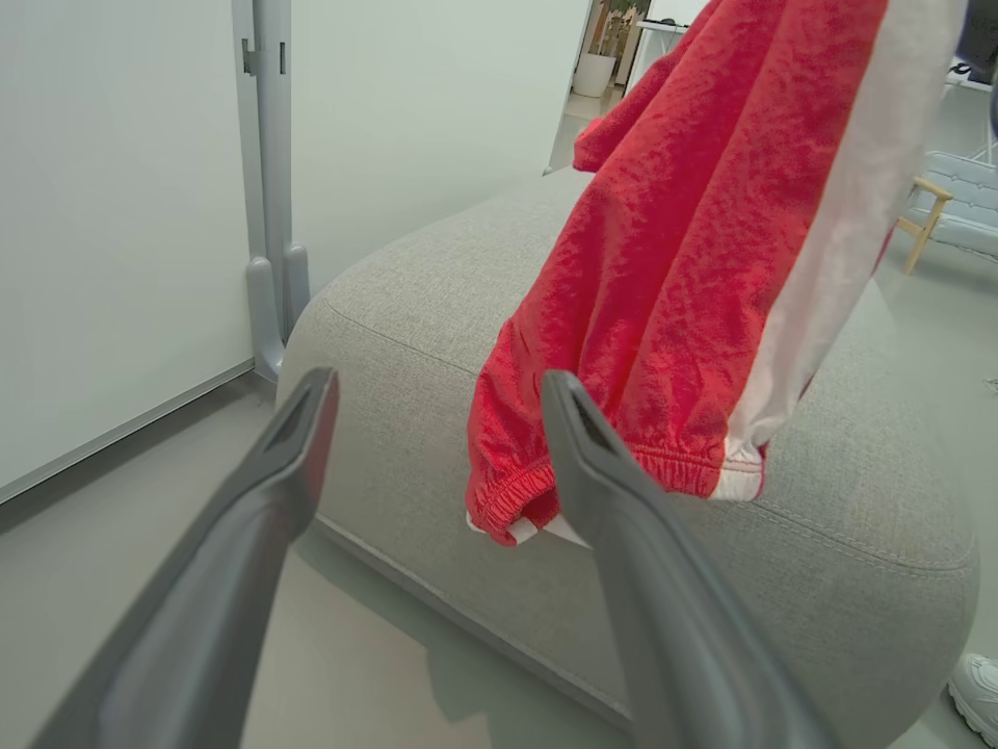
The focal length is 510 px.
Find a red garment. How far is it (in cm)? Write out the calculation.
Location: (673, 259)
Opposite edges: (575, 206), (847, 320)
Apparent size = sqrt((847 - 575)**2 + (320 - 206)**2) = 295 px
Actual size ~ 11.2 cm
Distance from the camera = focal length * actual size / apparent size = 510 * 11.2 / 295 = 19.4 cm
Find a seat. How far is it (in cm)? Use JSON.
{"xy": [404, 312], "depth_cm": 42.1}
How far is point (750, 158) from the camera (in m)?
0.183
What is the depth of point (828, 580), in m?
0.291
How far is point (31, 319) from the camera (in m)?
0.485
